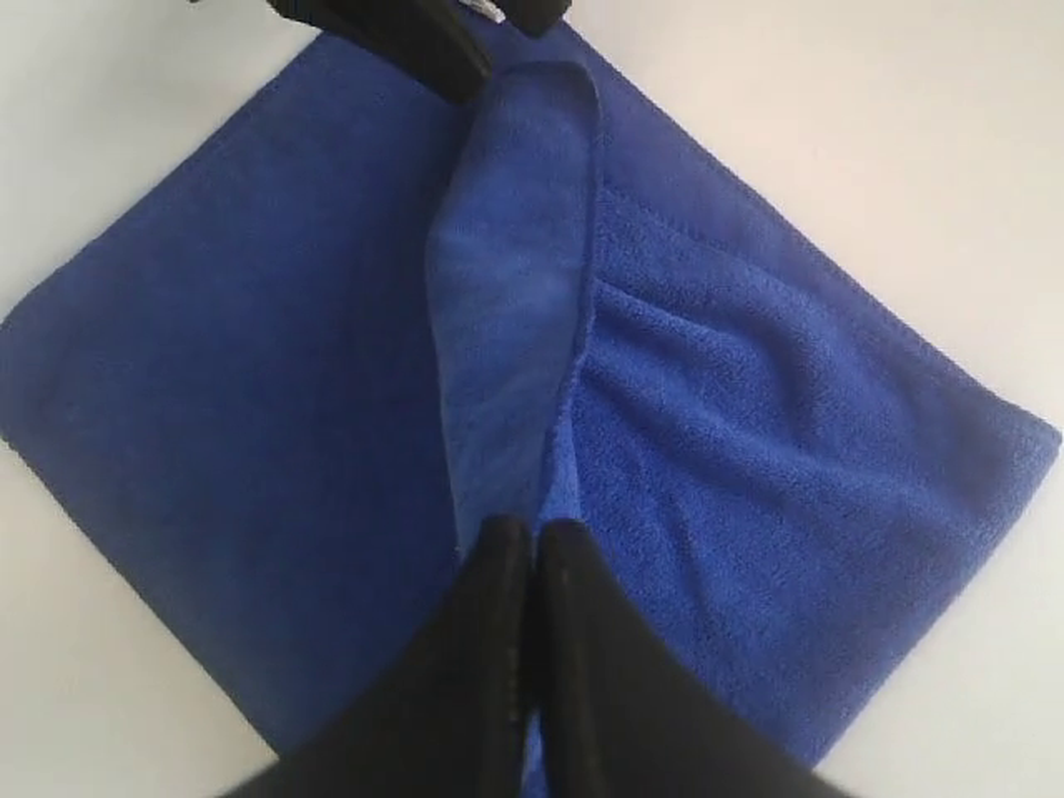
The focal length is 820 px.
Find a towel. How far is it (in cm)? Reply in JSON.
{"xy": [218, 383], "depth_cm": 33.2}
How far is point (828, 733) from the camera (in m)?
0.294
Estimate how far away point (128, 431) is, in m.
0.331
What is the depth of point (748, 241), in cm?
32.1
